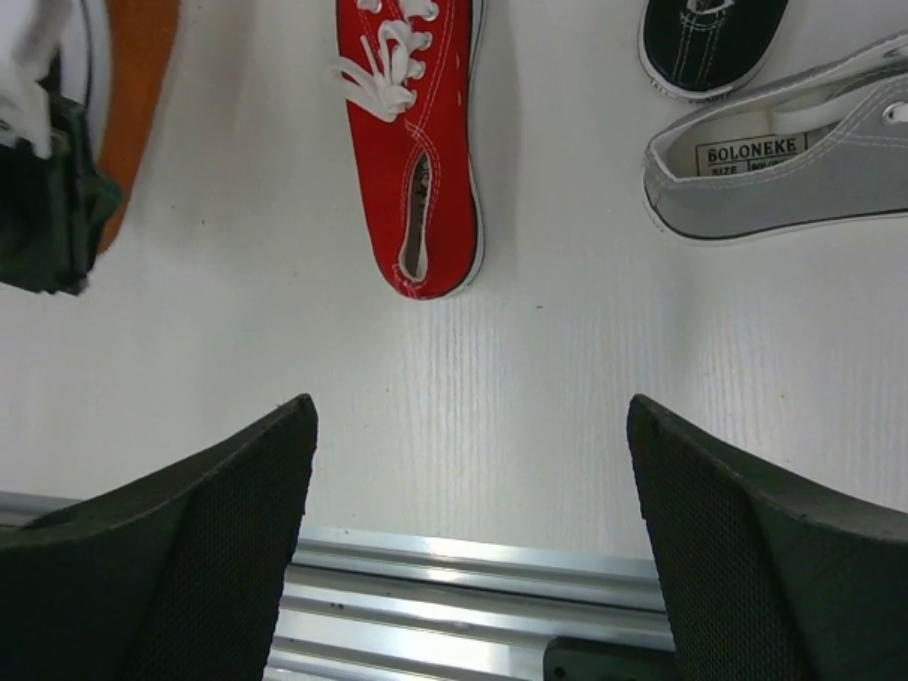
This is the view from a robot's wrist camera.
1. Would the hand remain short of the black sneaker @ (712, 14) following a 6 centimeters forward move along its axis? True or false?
true
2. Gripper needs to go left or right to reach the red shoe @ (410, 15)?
left
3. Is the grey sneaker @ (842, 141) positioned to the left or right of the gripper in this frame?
right
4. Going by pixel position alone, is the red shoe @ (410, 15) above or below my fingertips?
above
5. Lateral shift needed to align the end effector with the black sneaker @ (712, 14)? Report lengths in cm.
right: 9.6 centimeters
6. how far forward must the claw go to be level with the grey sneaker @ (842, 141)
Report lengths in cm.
roughly 12.4 centimeters
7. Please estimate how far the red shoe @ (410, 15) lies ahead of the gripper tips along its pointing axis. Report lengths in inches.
roughly 9.2 inches
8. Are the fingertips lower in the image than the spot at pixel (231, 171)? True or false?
true
